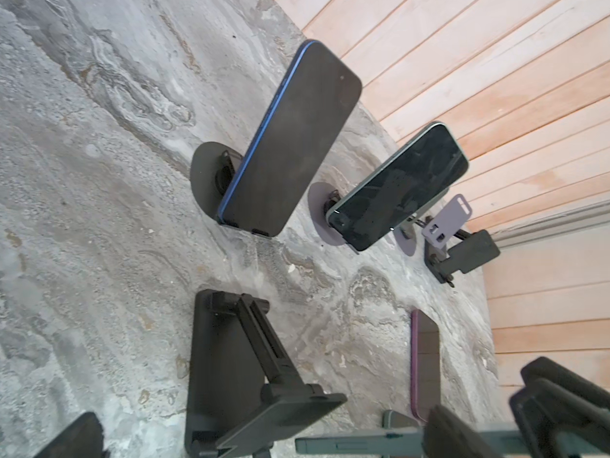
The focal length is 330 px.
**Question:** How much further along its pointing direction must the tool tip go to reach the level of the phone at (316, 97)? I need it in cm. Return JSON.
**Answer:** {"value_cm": 20.0}

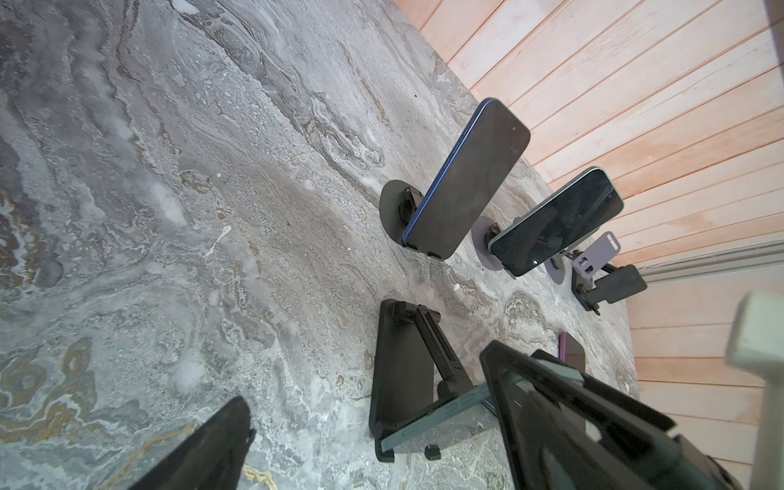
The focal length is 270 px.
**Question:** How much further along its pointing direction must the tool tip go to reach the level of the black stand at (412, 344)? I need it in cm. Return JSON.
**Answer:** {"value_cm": 14.5}

